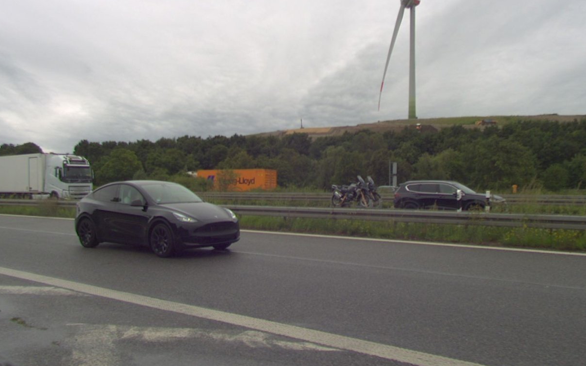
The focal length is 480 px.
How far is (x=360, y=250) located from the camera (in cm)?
1056

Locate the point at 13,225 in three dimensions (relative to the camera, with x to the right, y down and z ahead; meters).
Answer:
(-10.39, 1.53, 17.84)

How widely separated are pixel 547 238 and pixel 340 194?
13.9 m

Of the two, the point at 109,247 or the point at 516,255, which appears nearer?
the point at 516,255

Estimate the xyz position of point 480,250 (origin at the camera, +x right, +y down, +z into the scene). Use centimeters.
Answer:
(405, 141, 1051)

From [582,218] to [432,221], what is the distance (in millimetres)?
3492

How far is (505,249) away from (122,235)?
852cm

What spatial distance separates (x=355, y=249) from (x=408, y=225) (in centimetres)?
313

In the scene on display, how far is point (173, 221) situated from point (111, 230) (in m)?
1.42

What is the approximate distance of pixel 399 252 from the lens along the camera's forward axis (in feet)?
33.4

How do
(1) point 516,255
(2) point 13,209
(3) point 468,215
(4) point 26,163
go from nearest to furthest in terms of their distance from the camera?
(1) point 516,255
(3) point 468,215
(2) point 13,209
(4) point 26,163

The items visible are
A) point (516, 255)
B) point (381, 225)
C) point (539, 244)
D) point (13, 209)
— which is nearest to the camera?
point (516, 255)

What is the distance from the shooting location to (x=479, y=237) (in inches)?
473

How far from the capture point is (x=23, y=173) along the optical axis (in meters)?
38.7

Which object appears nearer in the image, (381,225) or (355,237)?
(355,237)

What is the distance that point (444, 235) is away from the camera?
12.6m

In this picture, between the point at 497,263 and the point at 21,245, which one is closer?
the point at 497,263

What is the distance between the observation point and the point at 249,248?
1117 cm

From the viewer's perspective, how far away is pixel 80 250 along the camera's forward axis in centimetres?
1095

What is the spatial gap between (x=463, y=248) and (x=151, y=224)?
23.4 ft

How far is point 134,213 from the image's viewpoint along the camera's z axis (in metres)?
11.2

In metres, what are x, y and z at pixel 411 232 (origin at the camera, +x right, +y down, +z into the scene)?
(3.21, 1.30, 13.06)

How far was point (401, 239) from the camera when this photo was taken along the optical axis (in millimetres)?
12280
